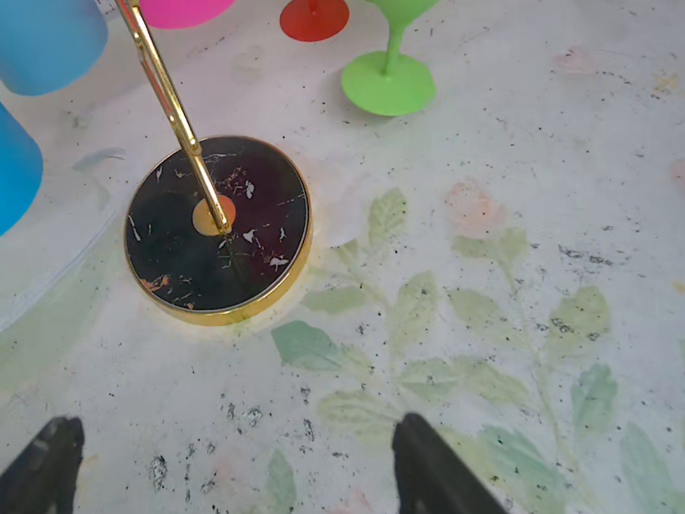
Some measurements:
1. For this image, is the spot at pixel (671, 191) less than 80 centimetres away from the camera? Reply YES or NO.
YES
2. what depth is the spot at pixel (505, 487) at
31.9 centimetres
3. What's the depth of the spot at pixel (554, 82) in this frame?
44.3 centimetres
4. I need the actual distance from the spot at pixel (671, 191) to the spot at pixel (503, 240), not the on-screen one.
12.3 centimetres
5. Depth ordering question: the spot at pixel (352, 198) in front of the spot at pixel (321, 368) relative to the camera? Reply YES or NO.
NO
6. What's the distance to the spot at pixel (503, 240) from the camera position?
38.1 centimetres
